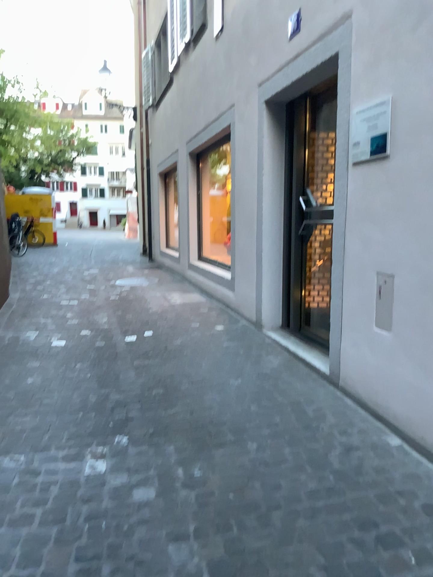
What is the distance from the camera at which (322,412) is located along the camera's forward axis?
111 inches

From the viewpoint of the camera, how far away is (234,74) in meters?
4.72

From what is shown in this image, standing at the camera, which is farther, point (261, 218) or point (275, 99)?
point (261, 218)

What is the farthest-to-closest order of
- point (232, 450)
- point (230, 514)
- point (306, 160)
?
point (306, 160) > point (232, 450) > point (230, 514)

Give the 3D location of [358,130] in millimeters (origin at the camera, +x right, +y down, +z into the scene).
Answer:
(812, -860, 2727)

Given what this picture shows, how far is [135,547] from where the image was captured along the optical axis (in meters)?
1.79

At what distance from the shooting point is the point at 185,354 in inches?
159

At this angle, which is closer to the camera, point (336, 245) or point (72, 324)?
point (336, 245)

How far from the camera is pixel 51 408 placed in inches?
117

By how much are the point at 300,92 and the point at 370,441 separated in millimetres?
2620

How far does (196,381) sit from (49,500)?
1.48 m

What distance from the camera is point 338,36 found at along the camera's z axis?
2.95 meters

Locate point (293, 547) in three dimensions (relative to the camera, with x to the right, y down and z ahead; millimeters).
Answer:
(285, 974, 1760)

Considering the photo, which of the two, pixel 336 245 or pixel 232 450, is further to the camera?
pixel 336 245

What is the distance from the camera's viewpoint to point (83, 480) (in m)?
2.21

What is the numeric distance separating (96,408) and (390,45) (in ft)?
8.56

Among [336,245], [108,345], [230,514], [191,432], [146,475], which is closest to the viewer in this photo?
[230,514]

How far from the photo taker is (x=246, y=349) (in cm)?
409

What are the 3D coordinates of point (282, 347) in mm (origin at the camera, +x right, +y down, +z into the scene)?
(565, 553, 4090)

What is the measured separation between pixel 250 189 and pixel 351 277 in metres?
1.89

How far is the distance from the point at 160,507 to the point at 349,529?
0.77 metres

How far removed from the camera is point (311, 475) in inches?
86.9

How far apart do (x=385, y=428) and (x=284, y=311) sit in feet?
6.17
